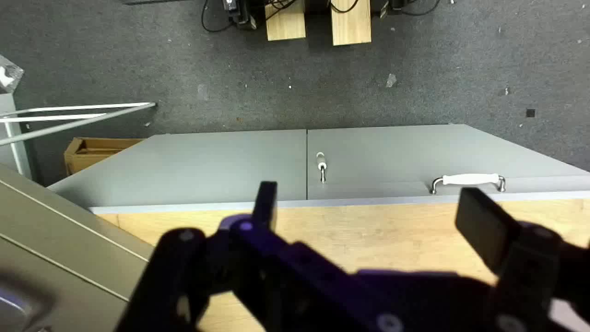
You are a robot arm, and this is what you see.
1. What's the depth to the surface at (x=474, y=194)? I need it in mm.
about 147 millimeters
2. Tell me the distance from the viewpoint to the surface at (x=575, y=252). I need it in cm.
about 11.3 centimeters
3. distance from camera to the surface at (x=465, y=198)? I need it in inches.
about 6.0 inches
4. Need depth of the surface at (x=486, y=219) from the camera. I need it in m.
about 0.135 meters
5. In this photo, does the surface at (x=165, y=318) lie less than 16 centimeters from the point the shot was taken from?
yep
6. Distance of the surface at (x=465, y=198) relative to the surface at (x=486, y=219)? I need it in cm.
about 1.9 centimeters
